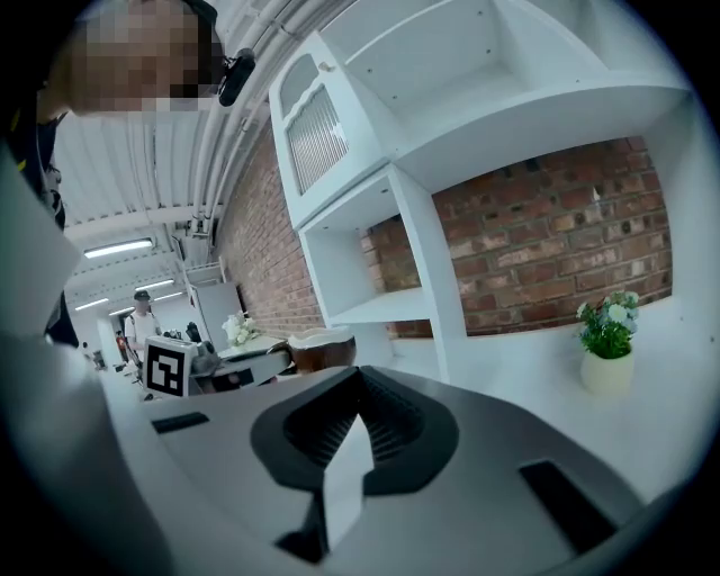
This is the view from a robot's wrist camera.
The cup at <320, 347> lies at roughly 0.21 m from the camera.
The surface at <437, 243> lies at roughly 0.33 m from the camera.
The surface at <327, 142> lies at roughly 0.30 m from the camera.
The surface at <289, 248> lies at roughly 1.05 m from the camera.
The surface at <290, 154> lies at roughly 0.38 m from the camera.
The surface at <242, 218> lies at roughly 1.53 m from the camera.
